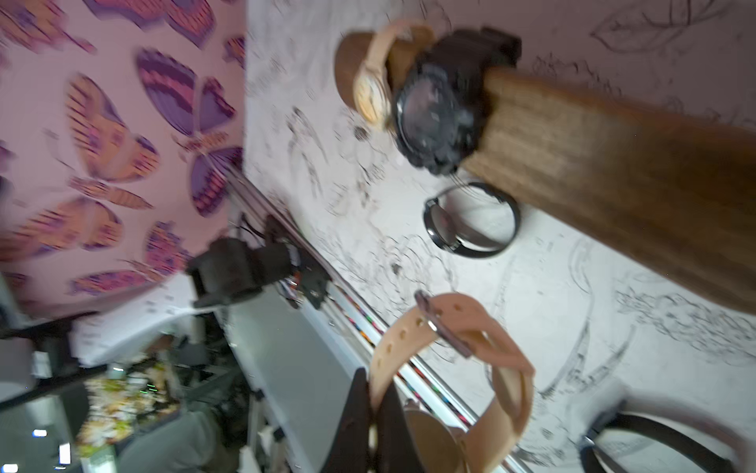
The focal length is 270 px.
I'd like to know the width of the black watch seen at (439, 101).
4.4 cm
Please report the distance between the lens and the beige watch seen at (371, 89).
17.2 cm
Which is further into the scene, the black watch seen at (439, 101) or the tan-strapped watch seen at (429, 319)?
the black watch
